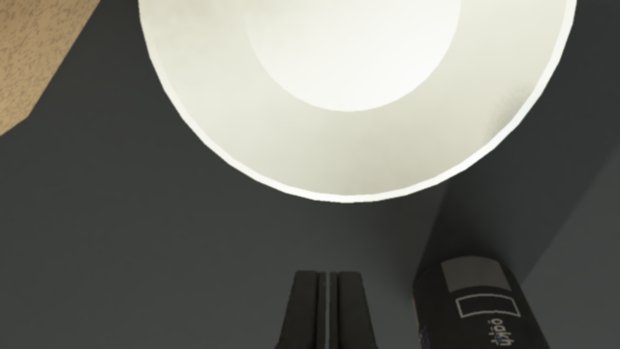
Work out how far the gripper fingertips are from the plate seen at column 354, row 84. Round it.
10 centimetres
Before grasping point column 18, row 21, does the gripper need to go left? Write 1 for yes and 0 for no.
1
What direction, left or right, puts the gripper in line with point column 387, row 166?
right
